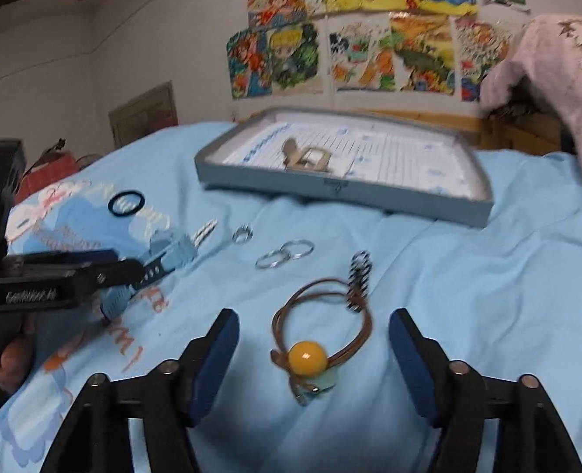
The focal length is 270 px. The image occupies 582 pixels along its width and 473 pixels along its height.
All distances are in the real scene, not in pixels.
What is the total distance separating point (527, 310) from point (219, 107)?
1541 millimetres

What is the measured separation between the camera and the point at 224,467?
0.083m

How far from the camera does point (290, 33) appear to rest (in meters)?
0.980

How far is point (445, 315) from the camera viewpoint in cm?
13.5

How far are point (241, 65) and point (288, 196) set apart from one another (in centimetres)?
122.0

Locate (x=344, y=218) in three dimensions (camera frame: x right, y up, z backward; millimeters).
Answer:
(52, 18, -261)

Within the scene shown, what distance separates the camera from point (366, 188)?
9.78 inches

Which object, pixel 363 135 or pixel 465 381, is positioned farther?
pixel 363 135

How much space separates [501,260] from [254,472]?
0.204 metres

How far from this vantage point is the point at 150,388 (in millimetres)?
64

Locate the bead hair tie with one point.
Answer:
(307, 358)

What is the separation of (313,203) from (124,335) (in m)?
0.222

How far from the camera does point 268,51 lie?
1.069 metres

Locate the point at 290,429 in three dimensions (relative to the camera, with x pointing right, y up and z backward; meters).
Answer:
(-0.002, -0.089, -0.101)

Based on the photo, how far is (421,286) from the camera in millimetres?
157

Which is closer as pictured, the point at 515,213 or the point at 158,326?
the point at 158,326

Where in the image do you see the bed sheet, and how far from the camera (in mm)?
(506, 299), 124 mm

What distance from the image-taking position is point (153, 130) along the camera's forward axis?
5.383 feet

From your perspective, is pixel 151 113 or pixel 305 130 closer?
pixel 305 130
